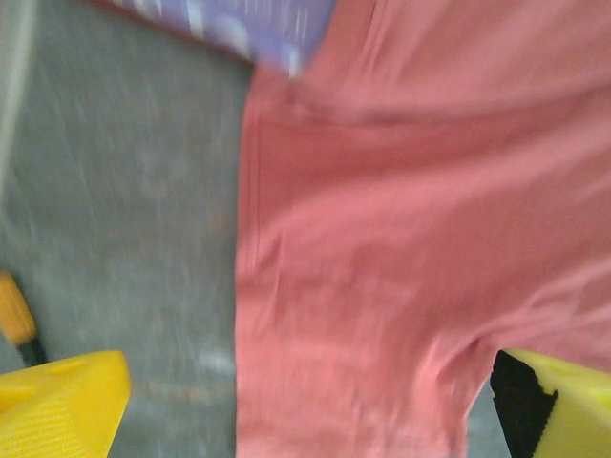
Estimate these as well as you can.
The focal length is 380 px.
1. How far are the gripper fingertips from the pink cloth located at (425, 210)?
From the end effector fingertips to the pink cloth located at (425, 210) it is 0.237 meters.
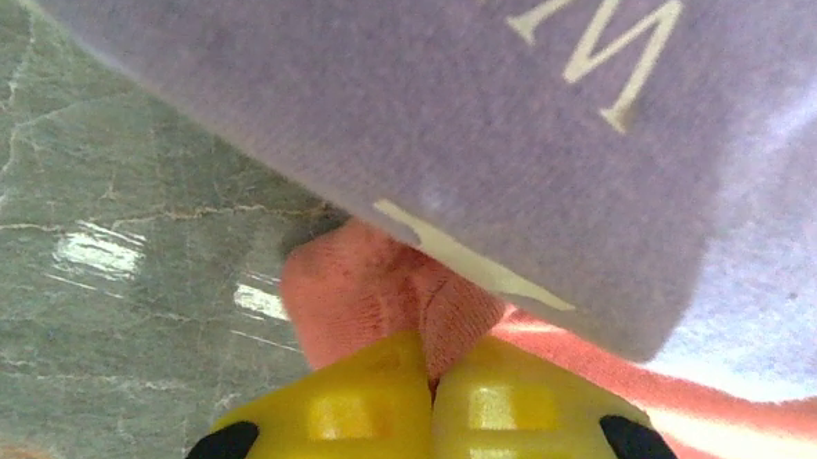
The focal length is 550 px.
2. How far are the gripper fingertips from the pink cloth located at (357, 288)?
From the end effector fingertips to the pink cloth located at (357, 288) it is 0.022 meters.
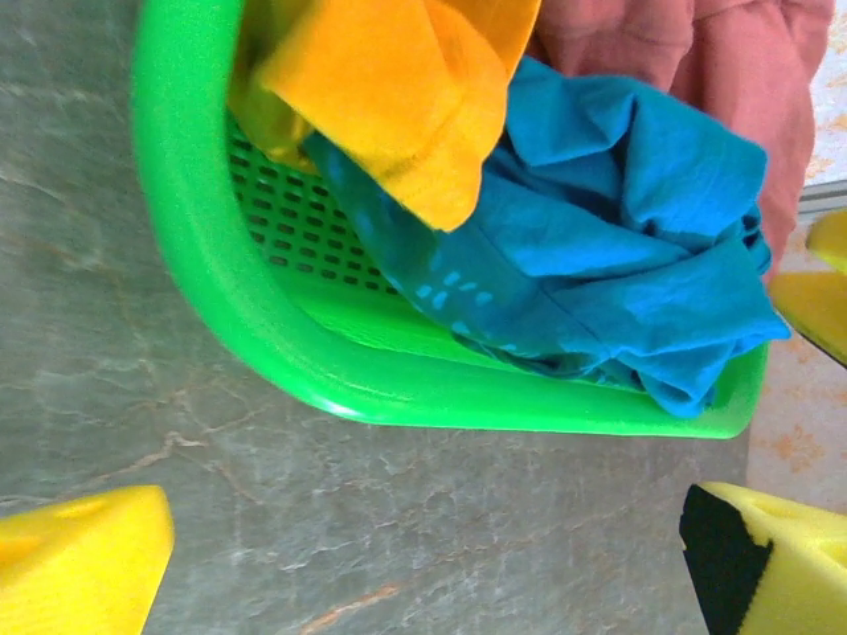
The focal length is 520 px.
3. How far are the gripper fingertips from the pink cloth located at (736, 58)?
From the end effector fingertips to the pink cloth located at (736, 58) it is 0.271 meters.
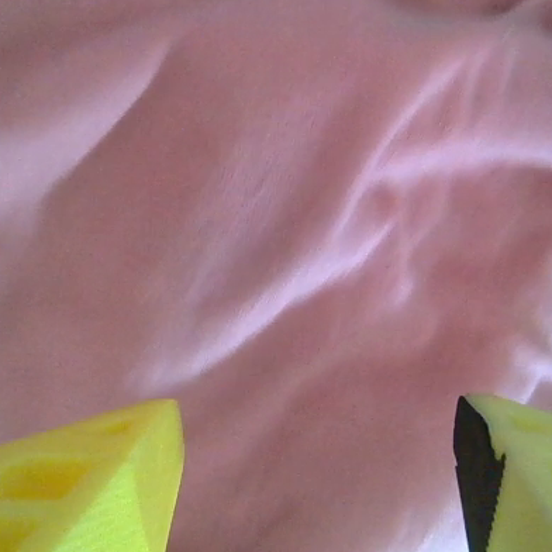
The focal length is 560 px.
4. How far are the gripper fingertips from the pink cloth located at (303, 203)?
From the end effector fingertips to the pink cloth located at (303, 203) it is 0.076 meters.
